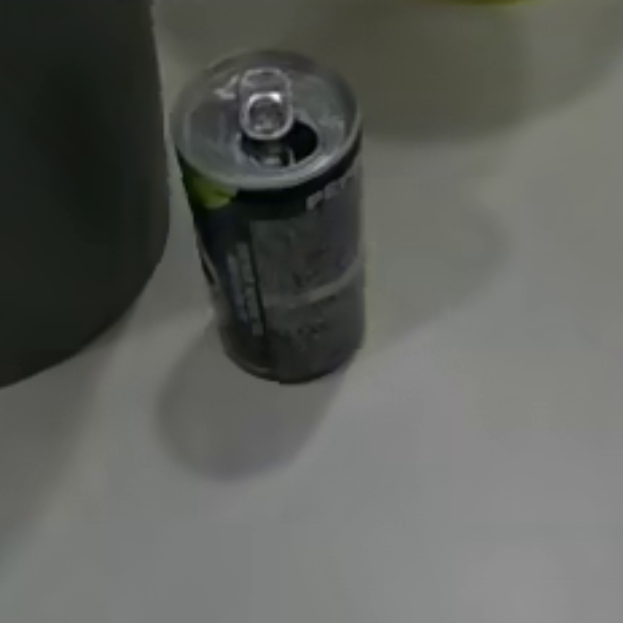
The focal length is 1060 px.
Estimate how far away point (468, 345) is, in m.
0.371
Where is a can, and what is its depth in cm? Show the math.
Position in the image: (272, 210)
Edge pixels: (193, 218), (359, 214)
Size in the image = sqrt((359 - 193)^2 + (218 - 214)^2) = 166 px
Physical size: about 4.8 cm
Depth = focal length * physical size / size in the image = 1060 * 4.8 / 166 = 30.7 cm
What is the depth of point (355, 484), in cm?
34.1
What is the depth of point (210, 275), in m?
0.327
